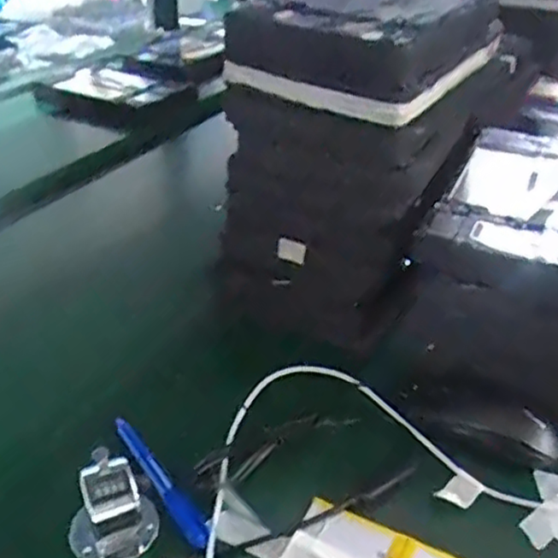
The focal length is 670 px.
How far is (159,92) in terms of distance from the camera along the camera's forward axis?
3.711 ft

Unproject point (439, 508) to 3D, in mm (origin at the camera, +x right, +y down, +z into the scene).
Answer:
(107, 153, 448)

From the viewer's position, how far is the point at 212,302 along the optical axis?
0.625 meters

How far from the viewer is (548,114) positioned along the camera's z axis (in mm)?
1093

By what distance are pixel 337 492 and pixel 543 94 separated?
88.6 centimetres

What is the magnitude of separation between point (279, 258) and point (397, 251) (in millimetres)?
108

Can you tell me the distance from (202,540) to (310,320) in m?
0.224

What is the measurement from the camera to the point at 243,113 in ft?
1.720

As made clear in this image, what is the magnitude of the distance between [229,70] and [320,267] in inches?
6.87

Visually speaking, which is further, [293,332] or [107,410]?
[107,410]

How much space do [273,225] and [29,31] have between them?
113.8 cm

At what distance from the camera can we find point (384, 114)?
0.464 metres

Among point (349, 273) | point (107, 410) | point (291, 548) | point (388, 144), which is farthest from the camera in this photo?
point (107, 410)

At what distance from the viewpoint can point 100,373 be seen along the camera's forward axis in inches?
26.57

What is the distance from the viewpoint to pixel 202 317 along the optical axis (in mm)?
629

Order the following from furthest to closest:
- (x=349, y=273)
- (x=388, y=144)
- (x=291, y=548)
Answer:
(x=349, y=273) → (x=388, y=144) → (x=291, y=548)

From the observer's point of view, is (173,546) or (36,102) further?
(36,102)

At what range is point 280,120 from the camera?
51.0 cm

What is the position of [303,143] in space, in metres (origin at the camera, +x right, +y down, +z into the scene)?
(0.019, -0.104, 0.512)

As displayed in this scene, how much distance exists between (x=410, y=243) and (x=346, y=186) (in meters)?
0.066

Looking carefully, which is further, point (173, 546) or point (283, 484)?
point (283, 484)

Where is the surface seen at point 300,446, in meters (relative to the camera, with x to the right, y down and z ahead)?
(0.016, 0.129, 0.517)

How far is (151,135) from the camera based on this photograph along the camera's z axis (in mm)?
1150
